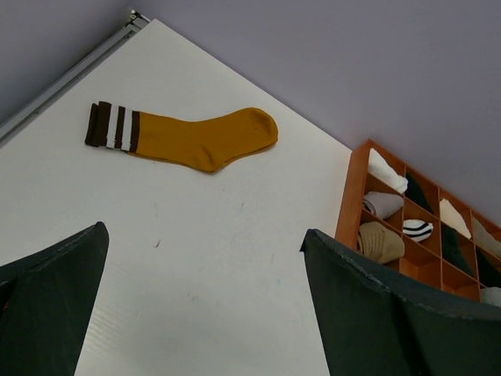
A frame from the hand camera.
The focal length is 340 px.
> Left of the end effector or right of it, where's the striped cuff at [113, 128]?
left
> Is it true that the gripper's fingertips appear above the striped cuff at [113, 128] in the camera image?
no
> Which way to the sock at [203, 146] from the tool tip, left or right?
left
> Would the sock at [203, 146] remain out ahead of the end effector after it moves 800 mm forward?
no
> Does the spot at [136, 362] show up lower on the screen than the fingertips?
yes
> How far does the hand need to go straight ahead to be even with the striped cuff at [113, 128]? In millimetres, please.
288
